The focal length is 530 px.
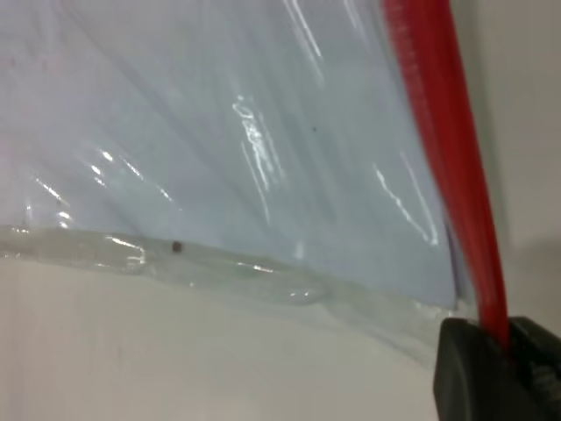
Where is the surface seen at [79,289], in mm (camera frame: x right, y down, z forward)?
(-79, 30, 215)

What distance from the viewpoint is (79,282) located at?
215 mm

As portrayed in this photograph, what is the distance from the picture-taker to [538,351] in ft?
0.34

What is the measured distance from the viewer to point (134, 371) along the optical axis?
0.20m

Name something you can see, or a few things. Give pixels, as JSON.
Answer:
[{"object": "red zipper", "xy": [442, 149]}]

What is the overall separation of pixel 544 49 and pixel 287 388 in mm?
132

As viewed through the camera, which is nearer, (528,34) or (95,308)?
(528,34)

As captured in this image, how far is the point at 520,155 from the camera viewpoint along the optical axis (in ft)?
0.53

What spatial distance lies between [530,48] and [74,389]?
197 mm

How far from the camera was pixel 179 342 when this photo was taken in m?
0.20

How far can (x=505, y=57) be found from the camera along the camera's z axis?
0.536 feet

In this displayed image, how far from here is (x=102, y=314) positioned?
0.687 feet

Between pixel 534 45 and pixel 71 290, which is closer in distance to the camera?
pixel 534 45

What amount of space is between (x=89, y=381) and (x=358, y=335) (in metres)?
0.10

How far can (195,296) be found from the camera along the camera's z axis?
19.6 centimetres

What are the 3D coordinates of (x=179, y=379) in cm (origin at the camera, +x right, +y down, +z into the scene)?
(-3.4, 5.9, 19.2)

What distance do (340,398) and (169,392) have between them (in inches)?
2.44
